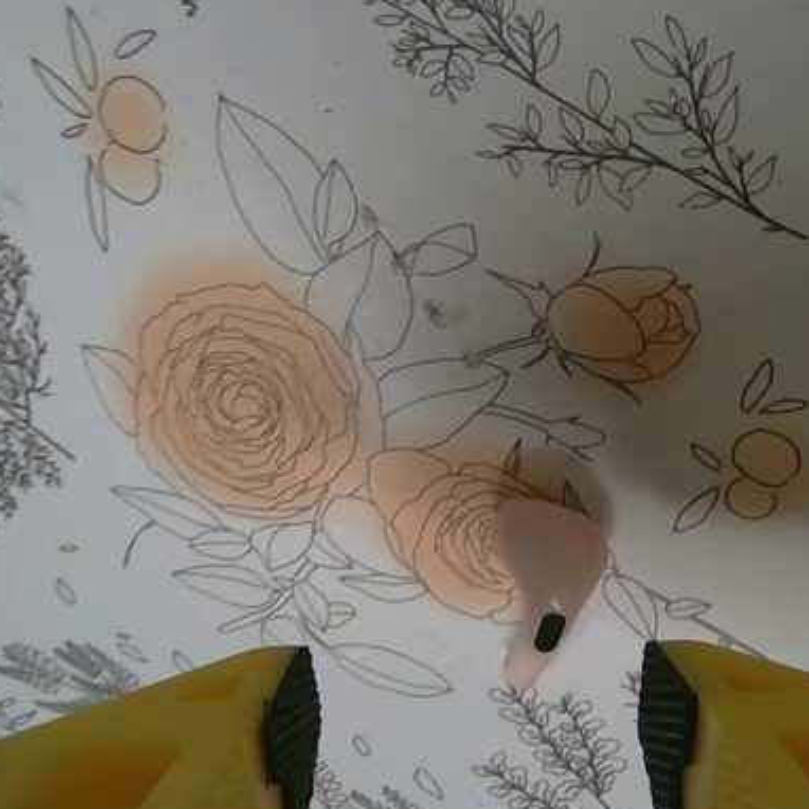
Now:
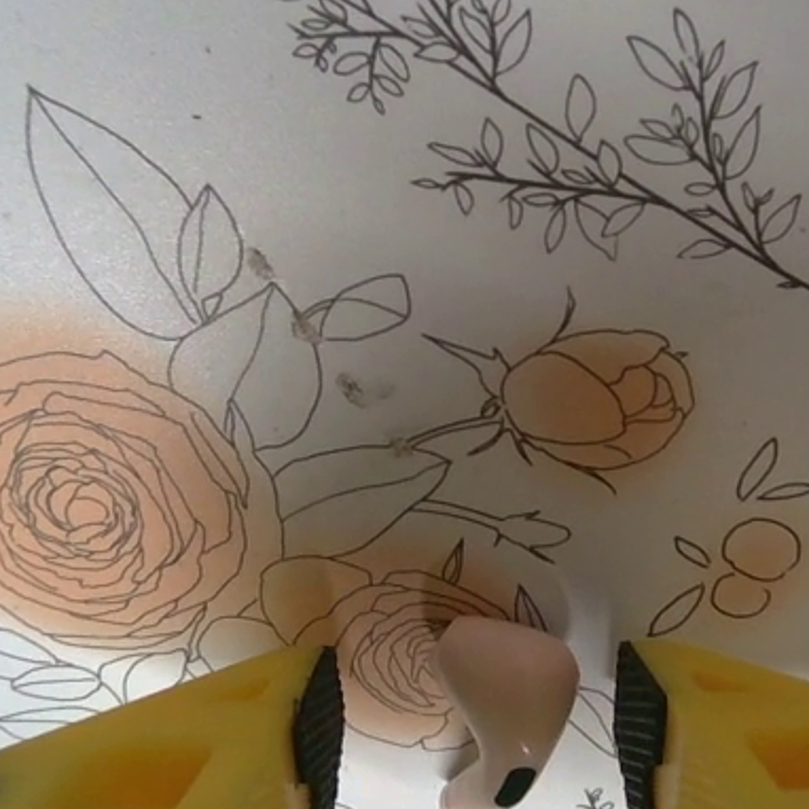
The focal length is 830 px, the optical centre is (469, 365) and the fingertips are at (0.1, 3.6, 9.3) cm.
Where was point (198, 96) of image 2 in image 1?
[328, 96]
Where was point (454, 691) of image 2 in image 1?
[513, 572]
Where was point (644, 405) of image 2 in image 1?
[659, 329]
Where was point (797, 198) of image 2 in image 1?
[773, 157]
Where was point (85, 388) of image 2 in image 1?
[248, 311]
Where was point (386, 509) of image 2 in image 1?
[461, 411]
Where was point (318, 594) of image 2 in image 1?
[410, 480]
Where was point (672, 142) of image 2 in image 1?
[670, 117]
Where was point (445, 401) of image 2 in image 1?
[504, 323]
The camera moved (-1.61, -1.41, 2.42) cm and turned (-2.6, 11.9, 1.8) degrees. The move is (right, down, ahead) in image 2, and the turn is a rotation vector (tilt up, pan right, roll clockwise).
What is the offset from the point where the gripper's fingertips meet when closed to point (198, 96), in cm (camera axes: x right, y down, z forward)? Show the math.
Same point in image 1: (328, 96)
Lens distortion: small
With the camera's turn undone = (328, 96) rotated by (2.6, -11.9, -1.8) degrees = (127, 43)
Shift in x = 127 - 198 = -71 px
Pixels from centre = 127 - 469 = -342 px
Depth = (focal length * move right - pixels from centre * move ahead) / shift = (830 * (-1.61) - (-342) * 2.42) / (-71) = (-1336.3 - (-827.64)) / (-71) = -508.66 / (-71) = 7.2 cm
Right of the camera = (x - centre x) * depth / focal length = (198 - 469) * 7.2 / 830 = -2.4 cm
Down from the camera = (y - centre y) * depth / focal length = (96 - 365) * 7.2 / 830 = -2.3 cm
Offset = (right, down, depth) - fingertips = (-2.4, -2.3, 7.2) - (0.1, 3.6, 9.3) = (-2.5, -5.9, -2.1) cm
Would closing now pinch that exact spot? no
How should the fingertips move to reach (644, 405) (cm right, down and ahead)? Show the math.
Same point in image 1: (659, 329)
Lens distortion: small
With the camera's turn undone = (659, 329) rotated by (2.6, -11.9, -1.8) degrees = (482, 289)
Shift in x = 482 - 644 = -162 px
Pixels from centre = 482 - 469 = 13 px
Depth = (focal length * move right - pixels from centre * move ahead) / shift = (830 * (-1.61) - 13 * 2.42) / (-162) = (-1336.3 - 31.46) / (-162) = -1367.76 / (-162) = 8.4 cm
Right of the camera = (x - centre x) * depth / focal length = (644 - 469) * 8.4 / 830 = 1.8 cm
Down from the camera = (y - centre y) * depth / focal length = (405 - 365) * 8.4 / 830 = 0.4 cm
Offset = (right, down, depth) - fingertips = (1.8, 0.4, 8.4) - (0.1, 3.6, 9.3) = (1.7, -3.2, -0.9) cm
Would closing now pinch that exact spot? no
